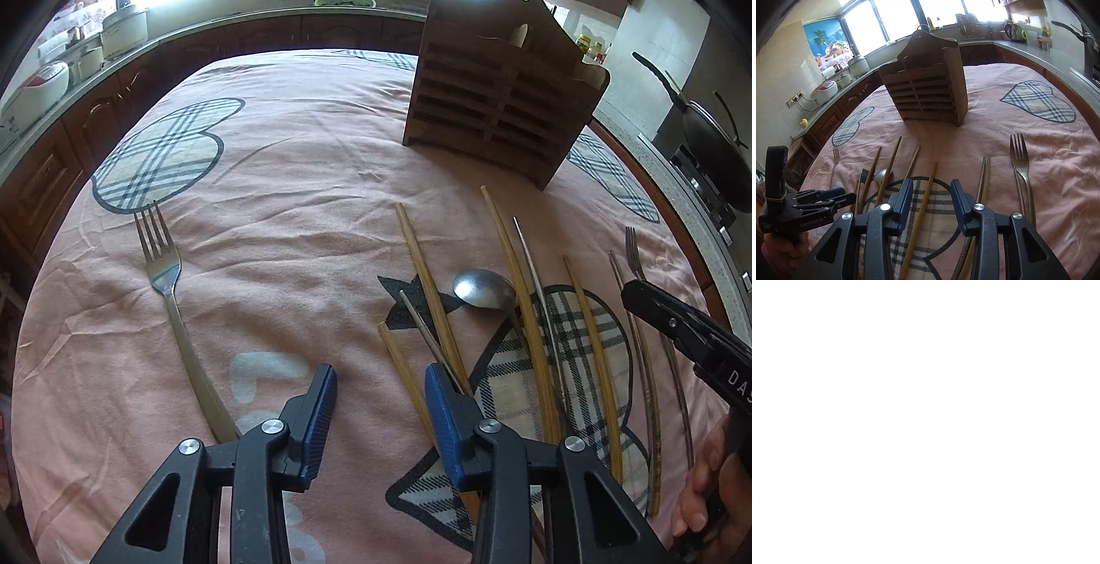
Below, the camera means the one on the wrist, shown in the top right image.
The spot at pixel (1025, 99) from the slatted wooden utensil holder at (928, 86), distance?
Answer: about 22.8 cm
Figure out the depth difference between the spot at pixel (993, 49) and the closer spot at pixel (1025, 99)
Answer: about 70.8 cm
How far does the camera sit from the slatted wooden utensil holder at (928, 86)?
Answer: about 20.4 cm
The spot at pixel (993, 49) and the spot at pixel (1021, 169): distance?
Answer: about 139.2 cm
